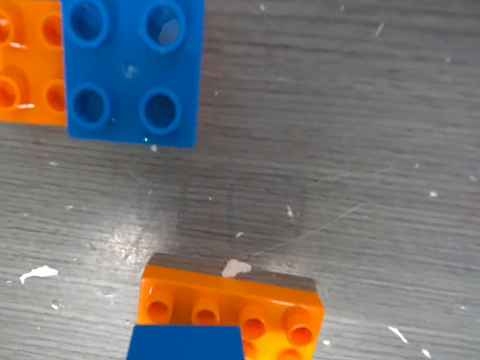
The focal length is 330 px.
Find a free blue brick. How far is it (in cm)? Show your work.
Position in the image: (132, 29)
Edges: (64, 60), (200, 68)
Size in the image = √((200 - 64)² + (68 - 60)²) = 136 px
Physical size ≈ 3.1 cm
Distance = focal length × physical size / size in the image = 330 × 3.1 / 136 = 7.5 cm
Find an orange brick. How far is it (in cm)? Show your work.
Position in the image: (278, 315)
Edges: (138, 312), (316, 342)
Size in the image = √((316 - 138)² + (342 - 312)²) = 181 px
Physical size ≈ 6.0 cm
Distance = focal length × physical size / size in the image = 330 × 6.0 / 181 = 10.9 cm
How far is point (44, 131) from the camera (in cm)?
10.9
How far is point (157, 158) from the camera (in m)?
0.108
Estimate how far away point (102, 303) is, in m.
0.127
